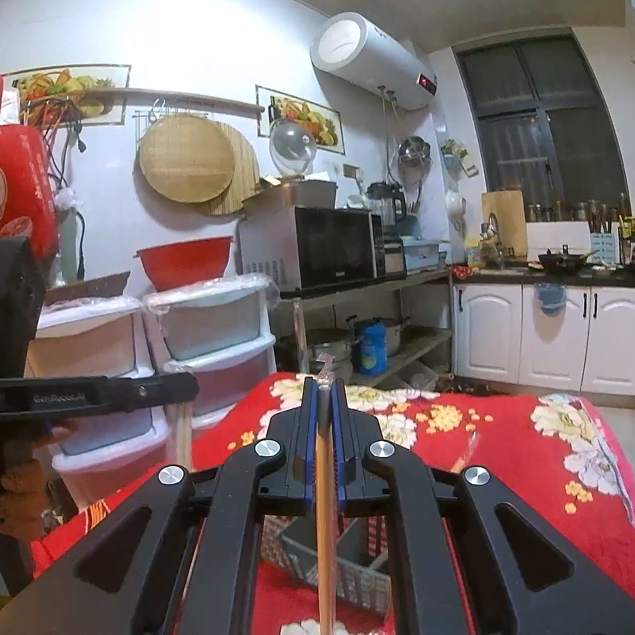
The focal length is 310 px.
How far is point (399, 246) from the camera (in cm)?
131.3
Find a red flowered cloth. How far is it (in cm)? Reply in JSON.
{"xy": [550, 447], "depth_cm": 36.6}
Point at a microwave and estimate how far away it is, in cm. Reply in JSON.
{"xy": [313, 250], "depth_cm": 95.1}
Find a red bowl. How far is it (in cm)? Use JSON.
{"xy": [179, 263], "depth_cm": 71.4}
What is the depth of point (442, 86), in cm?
187.0
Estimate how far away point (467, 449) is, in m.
0.42
